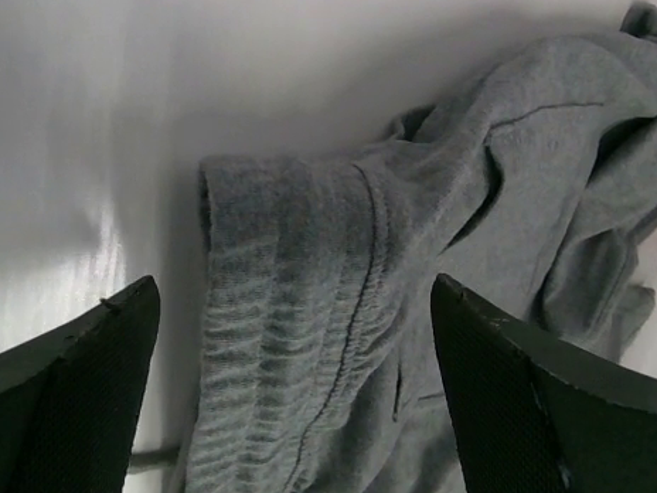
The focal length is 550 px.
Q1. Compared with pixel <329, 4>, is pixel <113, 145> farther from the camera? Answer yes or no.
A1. no

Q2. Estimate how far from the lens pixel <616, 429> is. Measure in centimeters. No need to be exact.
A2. Maybe 6 centimeters.

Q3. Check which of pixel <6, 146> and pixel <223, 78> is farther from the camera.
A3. Pixel <223, 78>, it's more distant.

